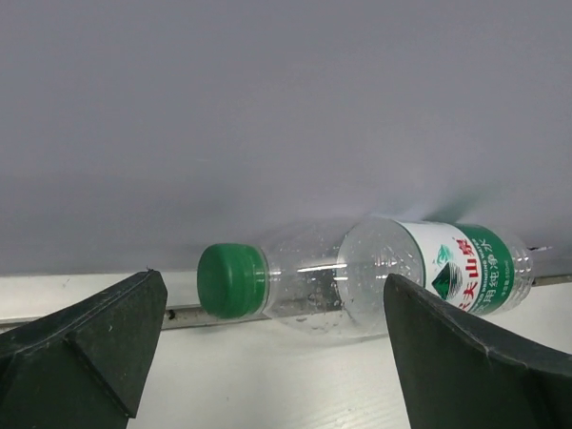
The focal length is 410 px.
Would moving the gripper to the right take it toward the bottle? Yes
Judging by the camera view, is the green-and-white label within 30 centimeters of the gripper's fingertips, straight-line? Yes
